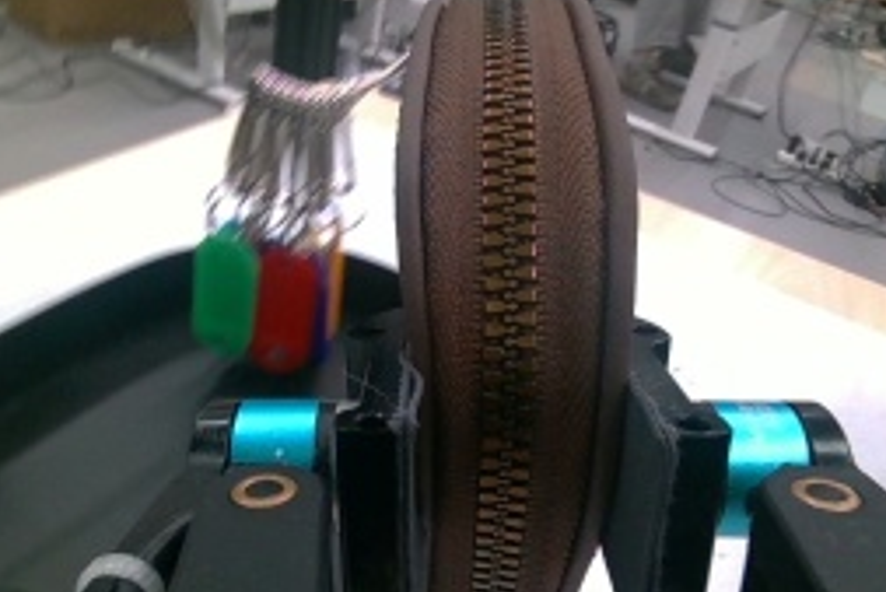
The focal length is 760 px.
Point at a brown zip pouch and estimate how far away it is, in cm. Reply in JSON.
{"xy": [513, 134], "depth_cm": 8.5}
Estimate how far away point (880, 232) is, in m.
2.320
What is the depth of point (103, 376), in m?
0.266
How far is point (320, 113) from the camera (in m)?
0.228
